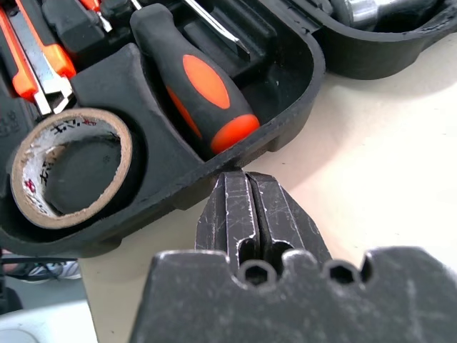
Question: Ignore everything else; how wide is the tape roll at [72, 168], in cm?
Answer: Side to side, the width of the tape roll at [72, 168] is about 4.9 cm.

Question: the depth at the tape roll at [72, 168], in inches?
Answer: The camera sees the tape roll at [72, 168] at a depth of 4.7 in.

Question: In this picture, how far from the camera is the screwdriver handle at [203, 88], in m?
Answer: The screwdriver handle at [203, 88] is at a depth of 0.113 m.

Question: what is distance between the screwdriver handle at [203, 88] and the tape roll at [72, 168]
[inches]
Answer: Straight-line distance, the screwdriver handle at [203, 88] to the tape roll at [72, 168]: 2.6 in.

